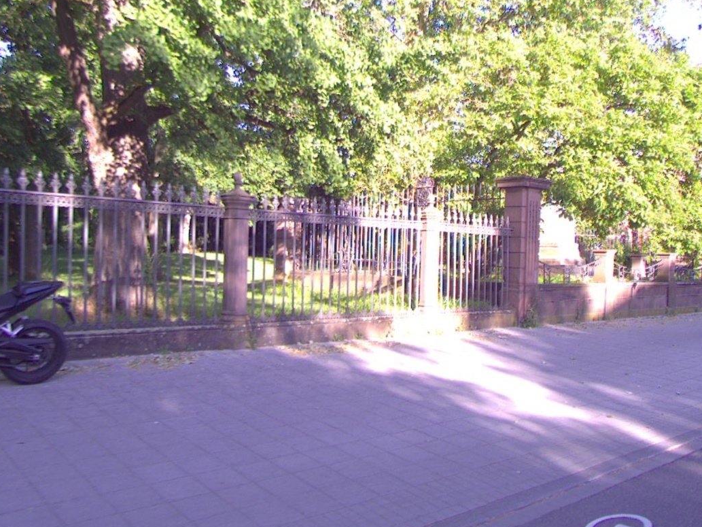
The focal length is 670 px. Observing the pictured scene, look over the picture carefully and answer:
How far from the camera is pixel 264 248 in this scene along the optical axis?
9.07 m

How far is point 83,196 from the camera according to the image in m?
7.59

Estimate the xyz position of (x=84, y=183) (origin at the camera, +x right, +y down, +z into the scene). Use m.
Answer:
(-2.97, -0.86, 7.55)

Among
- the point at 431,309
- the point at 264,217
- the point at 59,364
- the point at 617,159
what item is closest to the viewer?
the point at 59,364

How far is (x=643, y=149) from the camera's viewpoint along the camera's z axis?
513 inches

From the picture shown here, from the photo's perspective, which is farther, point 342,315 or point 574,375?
point 342,315

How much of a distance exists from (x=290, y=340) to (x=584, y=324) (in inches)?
253

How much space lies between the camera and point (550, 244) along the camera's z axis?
24891 mm

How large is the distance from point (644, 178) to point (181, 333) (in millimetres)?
9079

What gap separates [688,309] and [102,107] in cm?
1459

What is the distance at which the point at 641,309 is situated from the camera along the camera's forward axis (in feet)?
51.0

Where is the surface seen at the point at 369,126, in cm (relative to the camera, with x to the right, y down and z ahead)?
(31, -219, 1126)

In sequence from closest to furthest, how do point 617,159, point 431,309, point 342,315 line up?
1. point 342,315
2. point 431,309
3. point 617,159

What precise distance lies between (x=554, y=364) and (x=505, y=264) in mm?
4060

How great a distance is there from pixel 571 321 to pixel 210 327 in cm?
765

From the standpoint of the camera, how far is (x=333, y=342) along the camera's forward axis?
9436 mm

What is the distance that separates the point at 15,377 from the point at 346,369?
134 inches

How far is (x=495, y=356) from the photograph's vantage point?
9.19 meters

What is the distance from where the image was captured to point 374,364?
8.13m

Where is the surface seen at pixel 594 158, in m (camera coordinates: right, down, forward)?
(4.77, -1.98, 13.21)

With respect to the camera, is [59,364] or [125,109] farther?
[125,109]

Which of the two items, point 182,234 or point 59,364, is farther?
point 182,234

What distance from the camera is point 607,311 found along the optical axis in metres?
14.6
